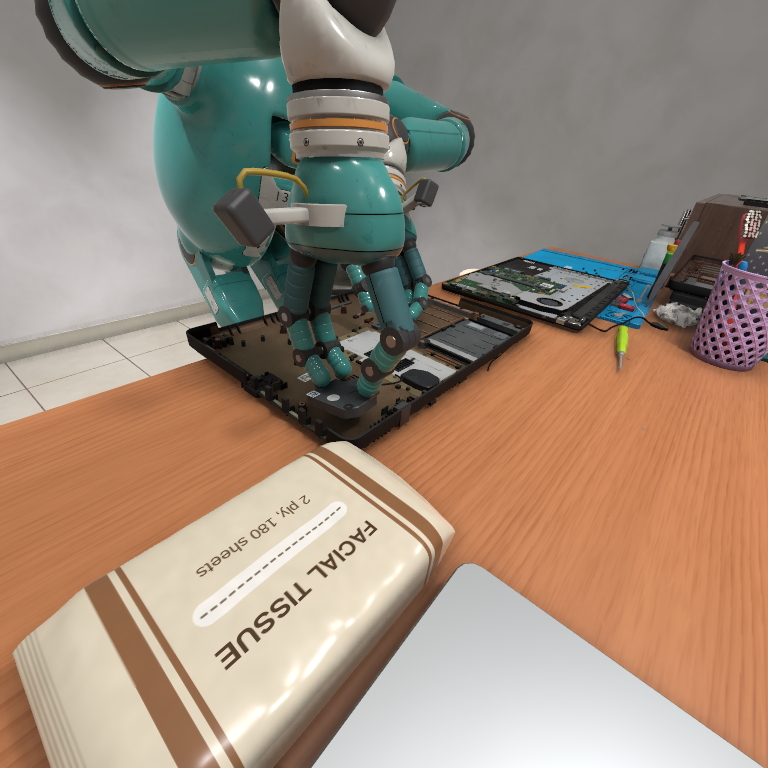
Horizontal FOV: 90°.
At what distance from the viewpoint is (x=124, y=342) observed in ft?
6.30

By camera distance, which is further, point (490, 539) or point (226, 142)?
point (226, 142)

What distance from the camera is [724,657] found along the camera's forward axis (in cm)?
19.1

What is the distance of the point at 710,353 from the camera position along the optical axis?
1.578 ft

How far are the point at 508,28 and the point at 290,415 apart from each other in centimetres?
245.3

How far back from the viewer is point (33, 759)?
0.14 m

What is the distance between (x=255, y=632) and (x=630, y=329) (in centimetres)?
61.6

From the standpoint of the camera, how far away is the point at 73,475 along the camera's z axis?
253 mm

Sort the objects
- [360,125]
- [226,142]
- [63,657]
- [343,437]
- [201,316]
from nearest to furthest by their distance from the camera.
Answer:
[63,657] → [360,125] → [343,437] → [226,142] → [201,316]

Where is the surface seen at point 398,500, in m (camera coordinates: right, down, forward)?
(0.008, 0.063, 0.206)

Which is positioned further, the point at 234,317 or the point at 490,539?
the point at 234,317

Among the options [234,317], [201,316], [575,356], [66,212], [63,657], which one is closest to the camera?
[63,657]

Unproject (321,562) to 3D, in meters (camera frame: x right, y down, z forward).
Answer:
(-0.028, 0.080, 0.172)

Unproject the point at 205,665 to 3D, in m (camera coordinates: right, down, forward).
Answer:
(-0.063, 0.100, 0.136)

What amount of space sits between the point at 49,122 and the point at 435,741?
2218mm

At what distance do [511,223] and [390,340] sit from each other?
225.8 centimetres

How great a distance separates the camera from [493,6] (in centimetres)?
188.2

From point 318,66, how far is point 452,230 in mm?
2442

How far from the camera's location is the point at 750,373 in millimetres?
474

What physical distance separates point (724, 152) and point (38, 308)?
2.98m

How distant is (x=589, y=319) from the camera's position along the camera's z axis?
54.9cm

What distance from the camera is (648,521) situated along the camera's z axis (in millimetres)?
261
